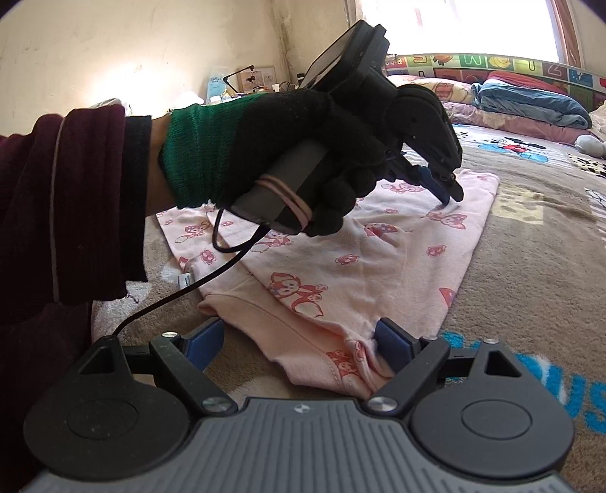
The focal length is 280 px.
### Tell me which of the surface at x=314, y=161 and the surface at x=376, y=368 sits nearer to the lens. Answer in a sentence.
The nearer to the camera, of the surface at x=314, y=161 and the surface at x=376, y=368, is the surface at x=376, y=368.

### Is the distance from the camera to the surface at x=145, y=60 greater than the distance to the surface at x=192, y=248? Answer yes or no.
Yes.

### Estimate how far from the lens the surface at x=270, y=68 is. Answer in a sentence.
In camera coordinates, the surface at x=270, y=68 has a depth of 197.4 centimeters.

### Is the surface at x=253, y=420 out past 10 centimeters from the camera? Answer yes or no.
No.

